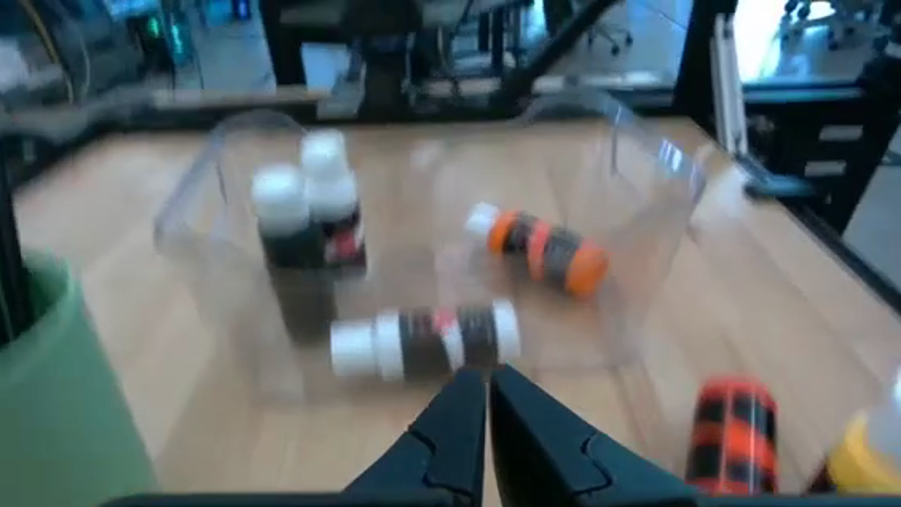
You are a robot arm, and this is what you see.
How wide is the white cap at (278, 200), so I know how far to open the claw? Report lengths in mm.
26 mm
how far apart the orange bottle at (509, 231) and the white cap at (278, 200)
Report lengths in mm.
158 mm
